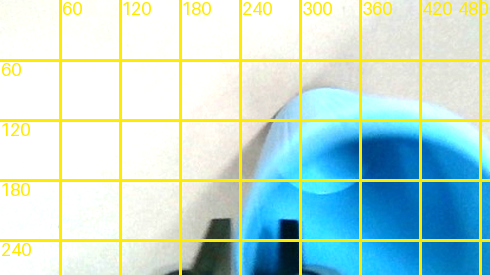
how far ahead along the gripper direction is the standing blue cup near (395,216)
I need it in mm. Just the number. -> 34
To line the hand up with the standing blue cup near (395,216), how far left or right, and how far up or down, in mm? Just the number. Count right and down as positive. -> [59, -6]
